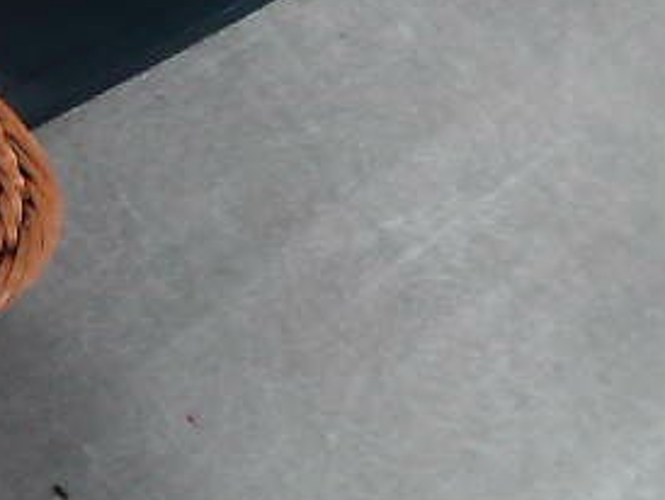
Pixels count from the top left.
farther object (the surface at (x=49, y=472) | the surface at (x=360, y=66))	The surface at (x=360, y=66)
nearest to cam (the surface at (x=166, y=484)|the surface at (x=406, y=236))	The surface at (x=166, y=484)
viewer distance to the surface at (x=76, y=156)	37.6 centimeters
the tray at (x=66, y=6) distance to camera	39.6 centimeters
the surface at (x=362, y=13) distance to camera	43.7 centimeters
